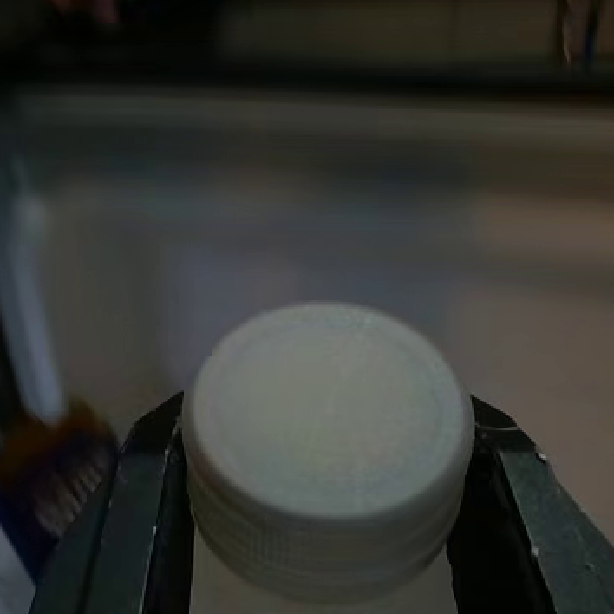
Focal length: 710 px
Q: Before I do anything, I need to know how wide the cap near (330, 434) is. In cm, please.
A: Roughly 3.2 cm
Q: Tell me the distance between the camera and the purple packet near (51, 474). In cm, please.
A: Roughly 19.9 cm
